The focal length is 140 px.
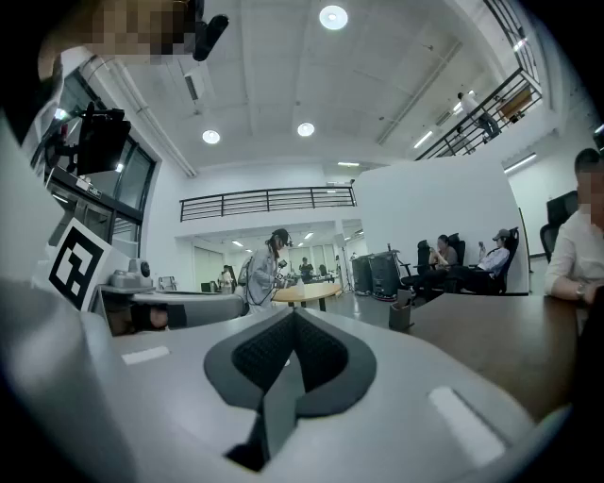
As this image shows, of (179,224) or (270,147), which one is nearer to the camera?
(179,224)

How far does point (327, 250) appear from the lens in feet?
30.612

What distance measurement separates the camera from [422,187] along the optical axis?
2.338m

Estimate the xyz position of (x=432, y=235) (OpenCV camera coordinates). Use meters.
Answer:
(2.574, -0.045, 2.204)

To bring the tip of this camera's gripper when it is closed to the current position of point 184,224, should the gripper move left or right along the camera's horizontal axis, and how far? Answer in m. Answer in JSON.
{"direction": "left", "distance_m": 3.791}

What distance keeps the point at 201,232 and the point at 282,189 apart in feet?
9.939

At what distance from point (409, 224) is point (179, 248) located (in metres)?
6.660

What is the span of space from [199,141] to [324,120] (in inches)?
200.55

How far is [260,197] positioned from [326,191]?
2.408m

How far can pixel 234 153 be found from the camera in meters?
4.818

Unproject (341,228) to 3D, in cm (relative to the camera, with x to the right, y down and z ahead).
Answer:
(137.1, -30.1, 471.1)

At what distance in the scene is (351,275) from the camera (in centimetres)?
423.9

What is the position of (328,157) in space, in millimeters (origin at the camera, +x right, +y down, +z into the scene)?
(1188, -3375, 5470)

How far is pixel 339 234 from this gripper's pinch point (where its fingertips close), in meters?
4.093

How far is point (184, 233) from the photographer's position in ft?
12.769

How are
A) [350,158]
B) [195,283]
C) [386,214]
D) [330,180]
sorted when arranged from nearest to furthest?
[386,214]
[195,283]
[350,158]
[330,180]

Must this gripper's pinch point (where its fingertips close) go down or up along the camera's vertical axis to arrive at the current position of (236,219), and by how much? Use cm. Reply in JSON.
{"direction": "up", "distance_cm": 62.3}

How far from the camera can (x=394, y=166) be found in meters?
3.022

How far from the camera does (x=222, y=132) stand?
447.1 cm

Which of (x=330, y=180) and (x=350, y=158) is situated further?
(x=330, y=180)

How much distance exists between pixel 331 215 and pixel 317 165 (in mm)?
2439

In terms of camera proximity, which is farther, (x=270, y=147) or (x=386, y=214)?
(x=270, y=147)

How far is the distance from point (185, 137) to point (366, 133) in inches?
305.81

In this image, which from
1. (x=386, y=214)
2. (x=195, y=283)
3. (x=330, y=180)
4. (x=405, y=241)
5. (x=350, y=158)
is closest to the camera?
(x=405, y=241)

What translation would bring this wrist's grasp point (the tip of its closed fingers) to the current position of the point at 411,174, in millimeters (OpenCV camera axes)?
(2468, -1439, 2437)

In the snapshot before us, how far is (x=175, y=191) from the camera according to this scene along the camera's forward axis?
3852mm

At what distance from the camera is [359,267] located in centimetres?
382.5
